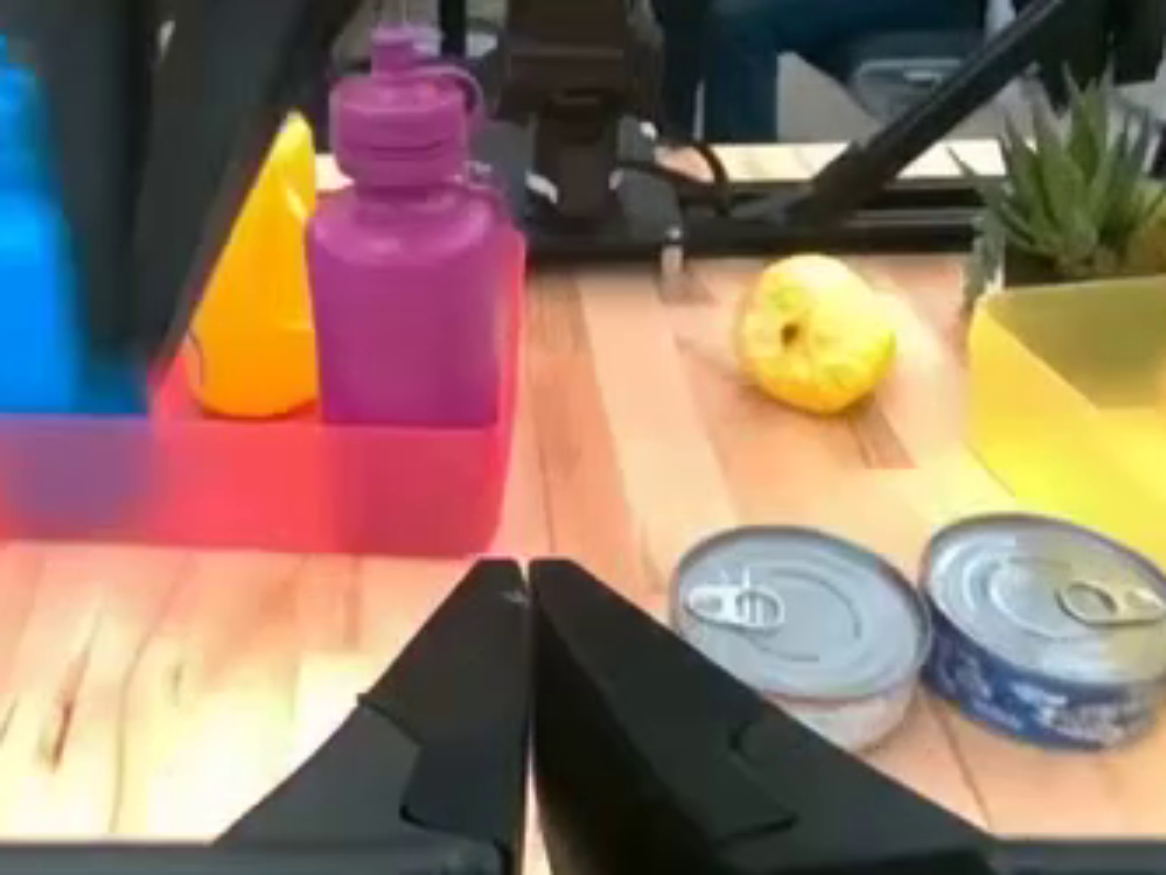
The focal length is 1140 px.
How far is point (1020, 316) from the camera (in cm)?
49.5
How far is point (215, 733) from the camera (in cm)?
38.7
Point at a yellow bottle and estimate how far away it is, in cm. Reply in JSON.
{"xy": [253, 344], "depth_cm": 51.4}
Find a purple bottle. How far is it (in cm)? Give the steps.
Position in the image: (407, 236)
Edges: (409, 29), (409, 425)
Apparent span = 425 − 29 = 396 px
Physical span ≈ 14.1 cm
Depth = focal length × physical span / apparent span = 1140 × 14.1 / 396 = 40.6 cm
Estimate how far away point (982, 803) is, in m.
0.35
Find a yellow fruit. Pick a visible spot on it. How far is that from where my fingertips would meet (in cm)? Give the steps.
Where the fingertips would meet: at (539, 608), depth ≈ 11.0 cm
Yellow fruit: at (814, 316), depth ≈ 51.9 cm
Ahead = object depth − fingertip depth = 51.9 − 11.0 = 40.9 cm
Right of the fingertips ≈ 16.4 cm
Down from the fingertips ≈ -6.2 cm
Total distance = √(ahead² + right² + down²) = √(40.9² + 16.4² + (-6.2)²) = 44.5 cm
